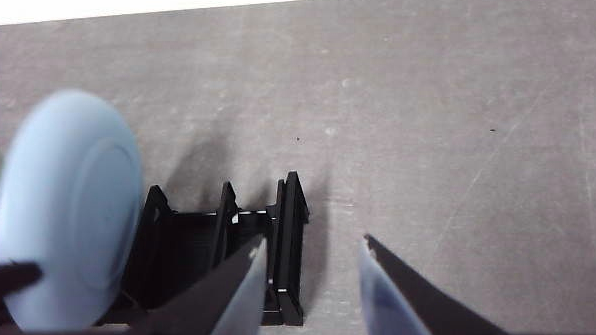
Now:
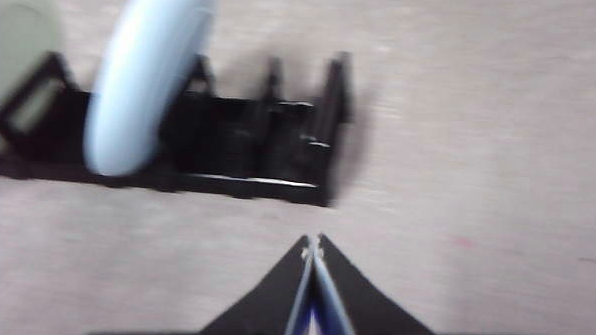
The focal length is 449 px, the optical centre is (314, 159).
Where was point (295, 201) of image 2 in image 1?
[267, 322]
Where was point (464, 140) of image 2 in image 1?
[415, 233]
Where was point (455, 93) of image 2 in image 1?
[402, 179]
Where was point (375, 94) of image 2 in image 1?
[327, 187]
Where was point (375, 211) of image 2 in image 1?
[343, 324]
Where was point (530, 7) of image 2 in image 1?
[461, 71]
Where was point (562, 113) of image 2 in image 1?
[499, 194]
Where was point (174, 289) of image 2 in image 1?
out of view
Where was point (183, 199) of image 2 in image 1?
hidden
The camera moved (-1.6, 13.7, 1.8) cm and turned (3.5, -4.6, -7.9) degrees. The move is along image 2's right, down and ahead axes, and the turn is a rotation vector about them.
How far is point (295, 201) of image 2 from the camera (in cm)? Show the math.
Same point in image 1: (267, 322)
Lens distortion: small
Corrected for the turn = (267, 322) rotated by (-3.5, 4.6, 7.9) degrees = (278, 347)
Disparity in y = 347 − 201 = 146 px
Pixels from centre = 347 − 159 = 188 px
Depth = (focal length × move down − pixels from centre × move ahead) ÷ disparity = (449 × 13.7 − 188 × 1.8) ÷ 146 = (6151.3 − 338.4) ÷ 146 = 5812.9 ÷ 146 = 39.8 cm
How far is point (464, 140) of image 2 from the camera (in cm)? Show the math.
Same point in image 1: (415, 233)
Lens distortion: small
Corrected for the turn = (415, 233) rotated by (-3.5, 4.6, 7.9) degrees = (442, 280)
Disparity in y = 280 − 140 = 140 px
Pixels from centre = 280 − 159 = 121 px
Depth = (focal length × move down − pixels from centre × move ahead) ÷ disparity = (449 × 13.7 − 121 × 1.8) ÷ 140 = (6151.3 − 217.8) ÷ 140 = 5933.5 ÷ 140 = 42.4 cm
